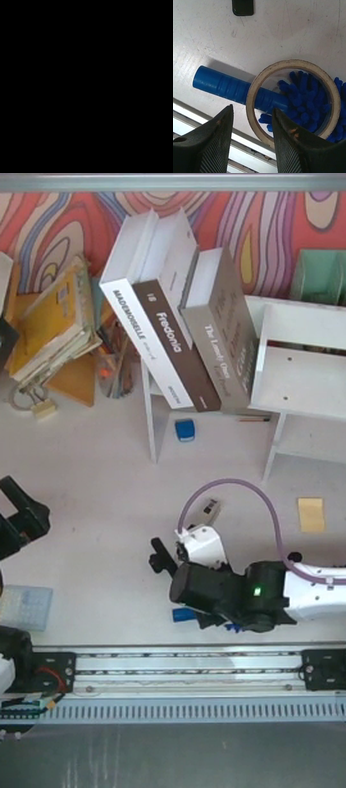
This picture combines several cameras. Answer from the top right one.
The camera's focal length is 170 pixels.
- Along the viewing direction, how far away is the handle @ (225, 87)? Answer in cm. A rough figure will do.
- Around 17 centimeters.
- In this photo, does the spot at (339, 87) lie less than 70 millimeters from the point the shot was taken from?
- Nope.
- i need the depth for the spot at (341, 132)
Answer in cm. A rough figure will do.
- Around 17 centimeters.
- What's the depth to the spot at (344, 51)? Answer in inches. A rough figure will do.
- Around 7 inches.
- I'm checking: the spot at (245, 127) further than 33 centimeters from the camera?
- Nope.
